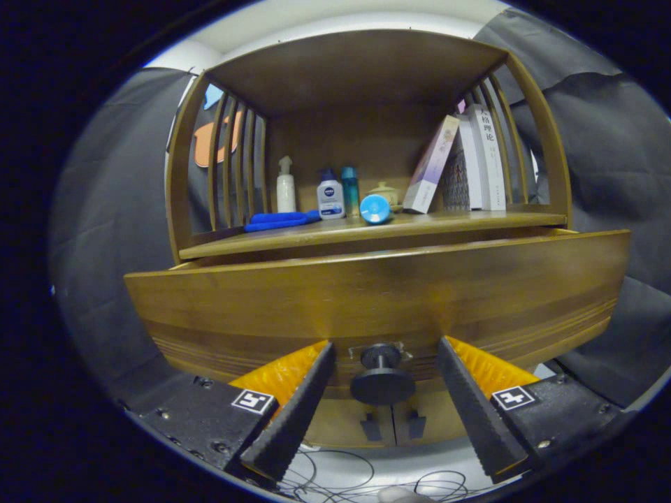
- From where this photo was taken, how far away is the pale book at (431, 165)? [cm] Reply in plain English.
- Depth: 34.6 cm.
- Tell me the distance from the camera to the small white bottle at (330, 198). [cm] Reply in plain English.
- It's roughly 51.0 cm from the lens.
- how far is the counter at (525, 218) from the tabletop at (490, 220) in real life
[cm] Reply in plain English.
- Straight line: 5.4 cm.
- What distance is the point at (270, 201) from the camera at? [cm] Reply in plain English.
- The camera is 57.1 cm from the point at (270, 201).
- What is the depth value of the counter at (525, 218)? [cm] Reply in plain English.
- It's about 18.5 cm away.
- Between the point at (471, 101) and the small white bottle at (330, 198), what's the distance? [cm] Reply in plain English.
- They're about 44.8 cm apart.
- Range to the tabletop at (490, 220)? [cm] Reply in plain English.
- 19.2 cm.
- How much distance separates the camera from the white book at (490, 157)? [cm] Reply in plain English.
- It's 30.9 cm away.
